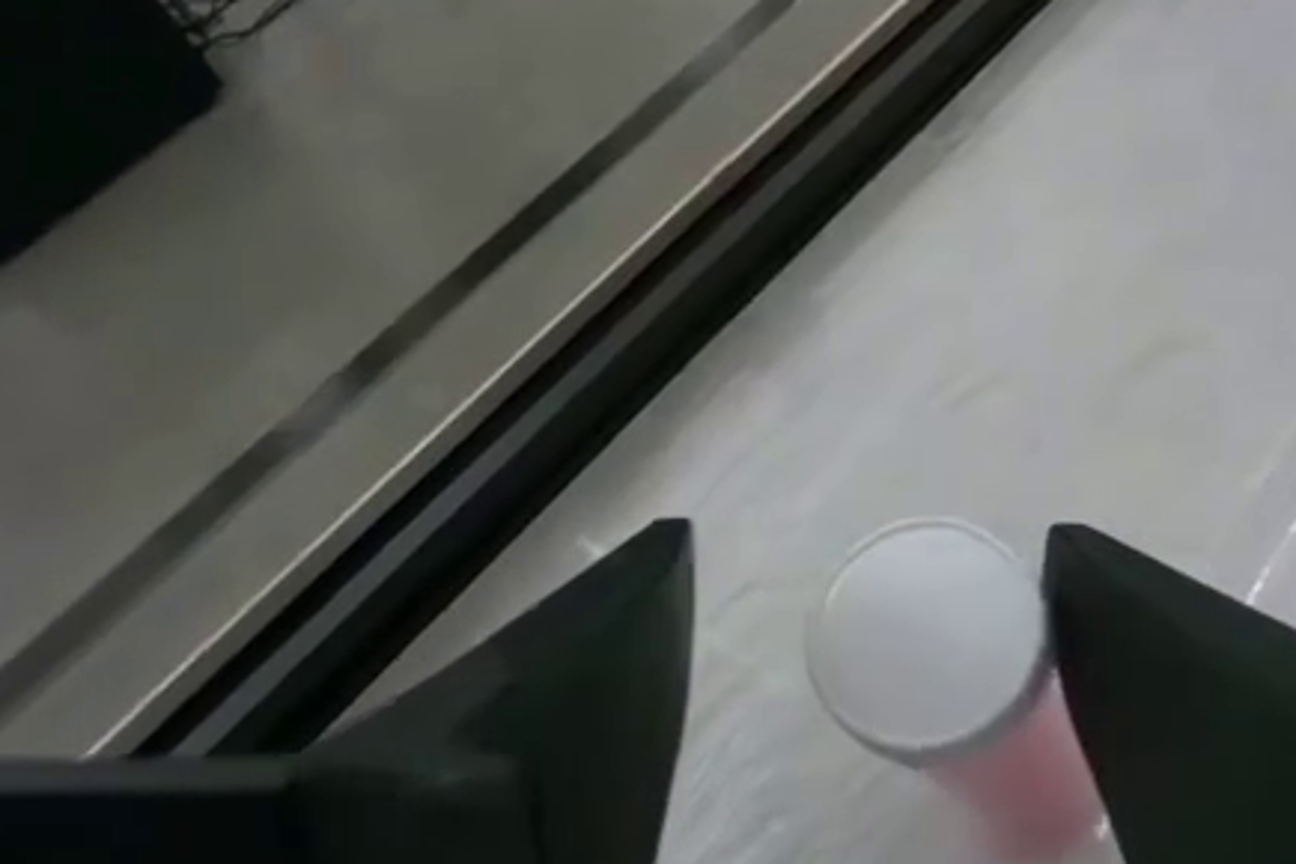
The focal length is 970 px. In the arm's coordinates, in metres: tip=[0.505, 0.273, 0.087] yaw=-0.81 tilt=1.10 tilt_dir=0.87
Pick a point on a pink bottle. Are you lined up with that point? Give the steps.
Pink bottle: at (942, 668)
Spot straight below the gripper: (878, 574)
Error right in the picture ≈ 0.006 m
Error up in the picture ≈ -0.013 m
Picture right, in the arm's axes = (cos(yaw), sin(yaw)) = (cos(-0.81), sin(-0.81)) = (0.689, -0.724)
Picture up, in the arm's axes = (-sin(yaw), cos(yaw)) = (0.724, 0.689)
Move = error right × picture right + error up × picture up = 0.006 × (0.689, -0.724) + (-0.013) × (0.724, 0.689) = (-0.005, -0.013) m
Target = tip + move = (0.505, 0.273) + (-0.005, -0.013) = (0.500, 0.260) m
Length of the move = √((-0.005)² + (-0.013)²) = 0.014 m
Lined up (within 0.02 m)? 0.014 < 0.02, so yes
